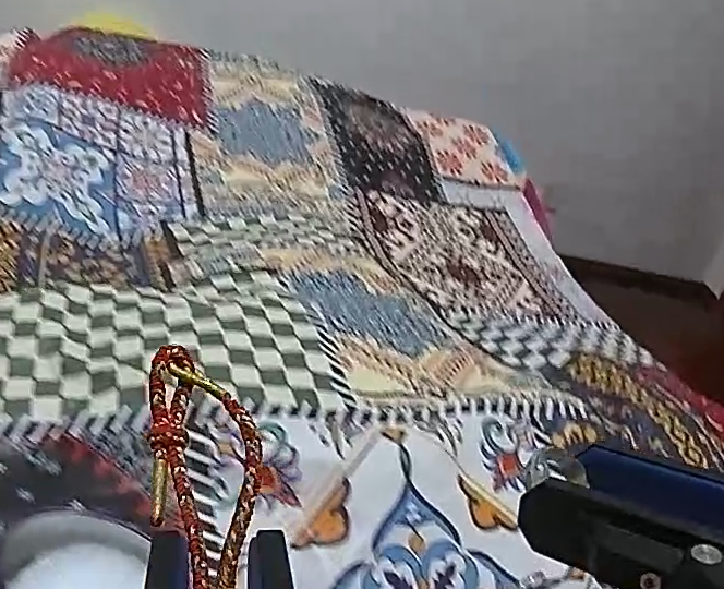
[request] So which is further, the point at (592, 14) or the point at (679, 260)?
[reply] The more distant is the point at (679, 260).
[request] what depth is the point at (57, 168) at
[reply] I'd say 56.9 centimetres.
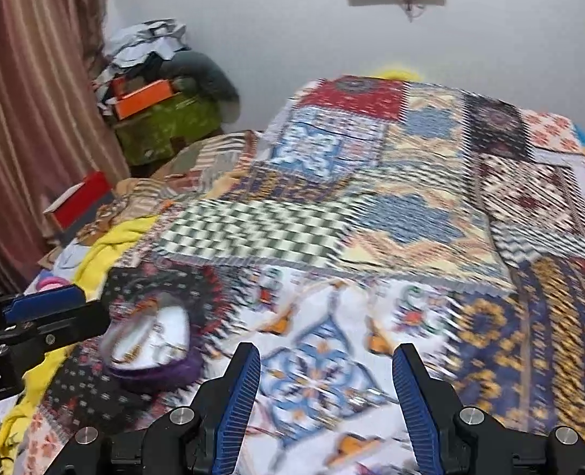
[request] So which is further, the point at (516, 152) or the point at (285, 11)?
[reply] The more distant is the point at (285, 11).
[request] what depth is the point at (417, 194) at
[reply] I'd say 43.1 centimetres.
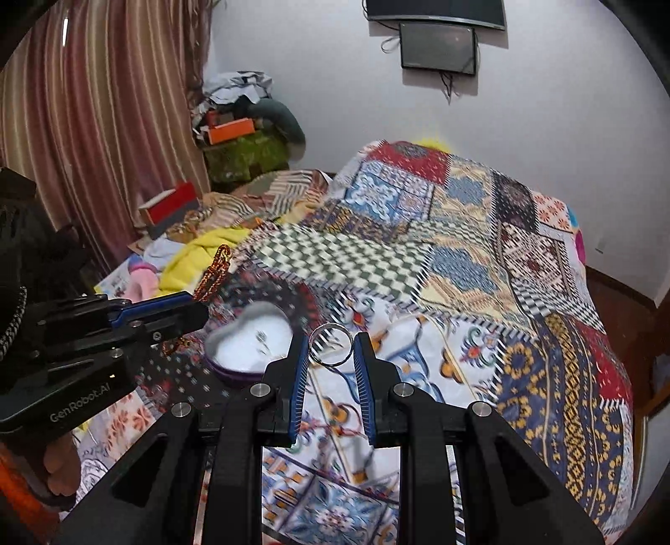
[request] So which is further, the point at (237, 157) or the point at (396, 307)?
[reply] The more distant is the point at (237, 157).
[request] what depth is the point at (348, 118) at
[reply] I'd say 138.2 centimetres.
